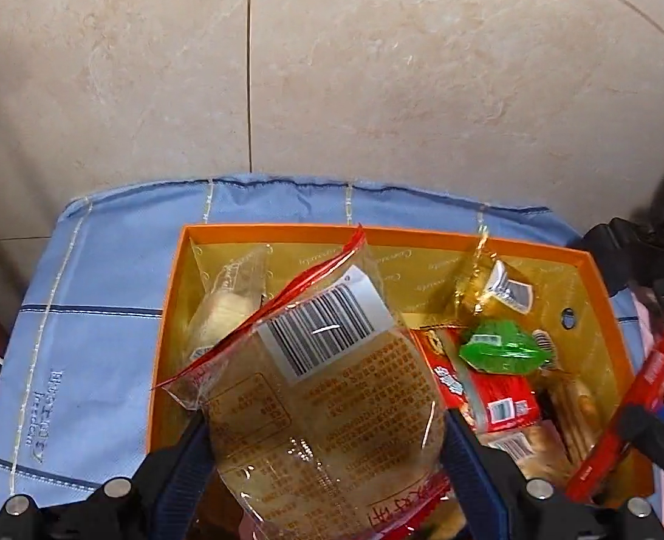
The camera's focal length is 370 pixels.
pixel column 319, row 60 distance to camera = 28.6 centimetres
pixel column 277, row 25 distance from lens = 25.6 centimetres
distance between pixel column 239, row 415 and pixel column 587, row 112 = 40.6 centimetres
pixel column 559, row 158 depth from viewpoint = 34.9 centimetres
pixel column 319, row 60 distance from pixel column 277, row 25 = 4.9 centimetres
